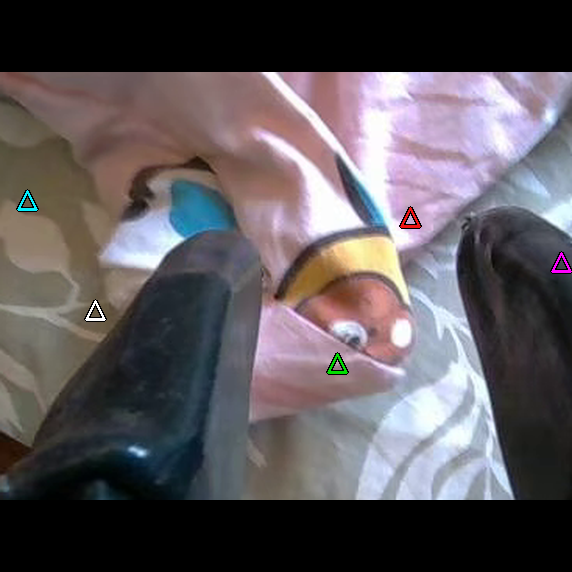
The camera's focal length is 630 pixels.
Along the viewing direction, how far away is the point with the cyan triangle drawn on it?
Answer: I'd say 279 mm.
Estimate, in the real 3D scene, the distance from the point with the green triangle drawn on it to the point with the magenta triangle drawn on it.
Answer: I get 134 mm.
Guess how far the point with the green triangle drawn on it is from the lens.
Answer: 201 mm or so.
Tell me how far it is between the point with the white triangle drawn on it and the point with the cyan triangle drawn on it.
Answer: Best guess: 57 mm.
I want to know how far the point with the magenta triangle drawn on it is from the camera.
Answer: About 72 mm.
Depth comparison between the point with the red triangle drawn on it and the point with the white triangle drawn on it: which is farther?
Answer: That would be the point with the white triangle drawn on it.
